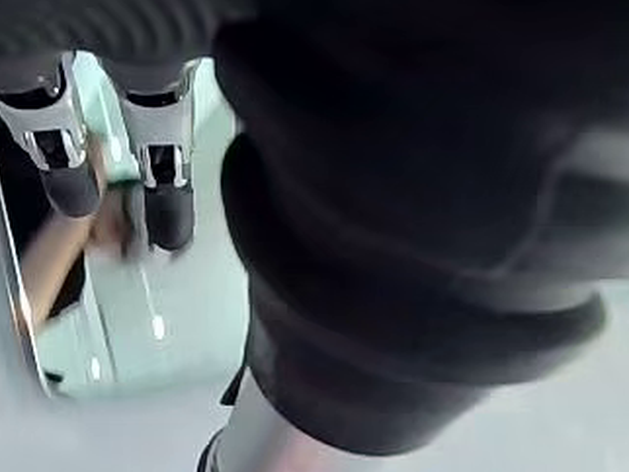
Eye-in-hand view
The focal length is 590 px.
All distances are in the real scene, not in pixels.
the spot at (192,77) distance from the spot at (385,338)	4 inches
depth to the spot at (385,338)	3 inches
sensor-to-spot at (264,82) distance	3 inches
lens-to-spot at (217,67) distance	3 inches
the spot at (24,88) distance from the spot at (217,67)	3 inches
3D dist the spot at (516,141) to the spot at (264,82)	1 inch
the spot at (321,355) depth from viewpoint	3 inches
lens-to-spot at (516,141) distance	2 inches
